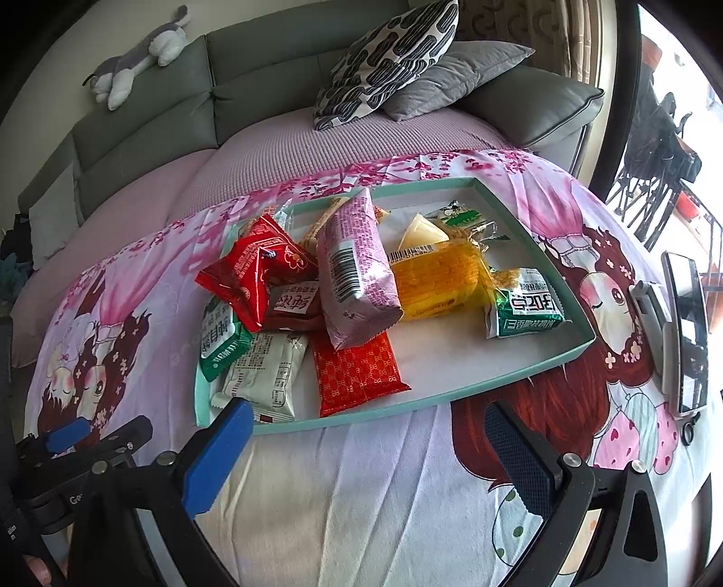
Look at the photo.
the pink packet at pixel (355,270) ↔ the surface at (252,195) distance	32.8 centimetres
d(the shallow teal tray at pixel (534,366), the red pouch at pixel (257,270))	19.2 centimetres
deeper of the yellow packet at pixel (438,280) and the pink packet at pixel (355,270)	the yellow packet
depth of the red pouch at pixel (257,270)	17.3 centimetres
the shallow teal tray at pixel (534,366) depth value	15.3 centimetres
